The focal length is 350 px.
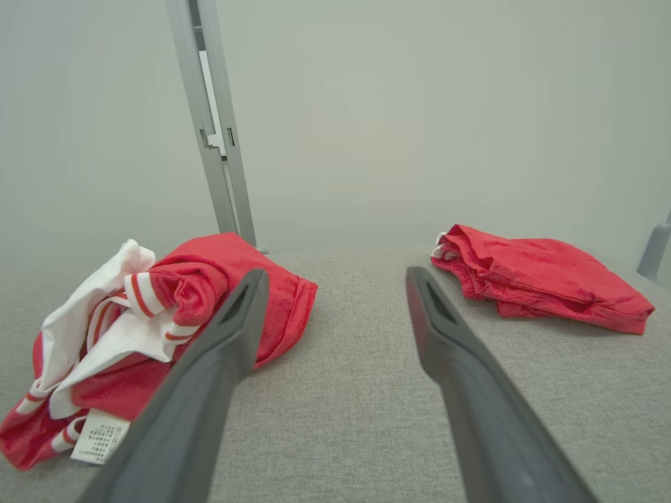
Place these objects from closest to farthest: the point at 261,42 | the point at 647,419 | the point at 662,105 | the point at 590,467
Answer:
the point at 590,467 < the point at 647,419 < the point at 261,42 < the point at 662,105

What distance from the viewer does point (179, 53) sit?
609 mm

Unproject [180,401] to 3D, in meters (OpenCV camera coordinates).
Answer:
(-0.029, 0.029, 0.064)

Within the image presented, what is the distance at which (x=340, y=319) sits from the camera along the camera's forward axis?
32.2 cm

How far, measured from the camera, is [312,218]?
0.761 metres

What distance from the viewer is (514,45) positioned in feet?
2.043

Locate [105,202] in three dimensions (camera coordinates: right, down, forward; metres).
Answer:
(-0.498, -0.105, 0.727)

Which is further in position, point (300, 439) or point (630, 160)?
point (630, 160)

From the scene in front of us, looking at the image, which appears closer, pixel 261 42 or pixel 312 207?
pixel 261 42

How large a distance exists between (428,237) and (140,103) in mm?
651

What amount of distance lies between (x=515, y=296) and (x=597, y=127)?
1.993 feet

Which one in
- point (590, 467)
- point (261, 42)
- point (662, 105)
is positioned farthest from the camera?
point (662, 105)

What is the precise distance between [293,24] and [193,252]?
0.522 meters

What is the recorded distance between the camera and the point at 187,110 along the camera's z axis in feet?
2.140

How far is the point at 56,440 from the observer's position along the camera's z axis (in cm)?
19.8

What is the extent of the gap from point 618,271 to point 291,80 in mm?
583

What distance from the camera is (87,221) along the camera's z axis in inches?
29.26

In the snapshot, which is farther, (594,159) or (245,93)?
(594,159)

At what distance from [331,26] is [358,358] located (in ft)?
1.900

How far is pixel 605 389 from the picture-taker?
0.248 m

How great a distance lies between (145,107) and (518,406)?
30.24 inches

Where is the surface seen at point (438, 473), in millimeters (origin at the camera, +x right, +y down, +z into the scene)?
(60, 129, 201)

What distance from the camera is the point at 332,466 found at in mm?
205
